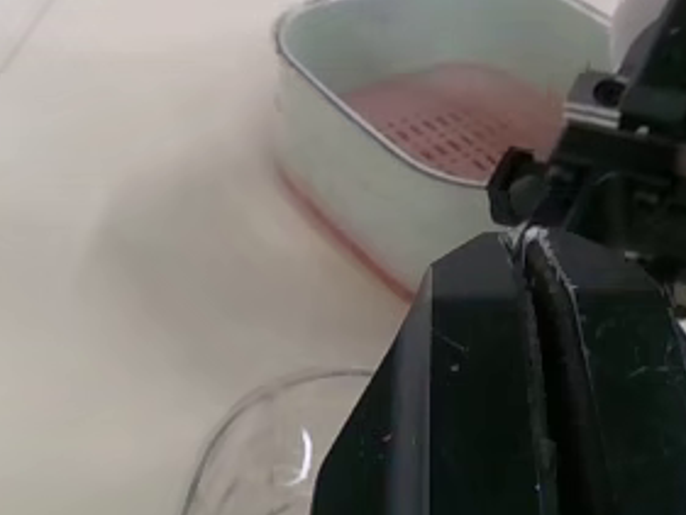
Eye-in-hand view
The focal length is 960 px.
Weighing the white basin at 379,6 against the spot at pixel 635,318 for camera distance, the nearer is the spot at pixel 635,318.
Along the camera's viewing axis, the spot at pixel 108,350 is 35.5 cm out.
Along the camera's viewing axis, the spot at pixel 567,367 is 6.9 cm out.
Along the camera's viewing axis, the spot at pixel 62,91 is 47.7 cm out.
The 3D distance between the white basin at 379,6 and the spot at pixel 81,225 comes to 16.3 cm.
The depth of the spot at pixel 487,6 is 45.5 cm.
In this image, the depth of the spot at pixel 81,225 is roughly 40.5 cm.
The actual distance between the spot at pixel 487,6 and the spot at pixel 42,364 is close to 25.9 cm.
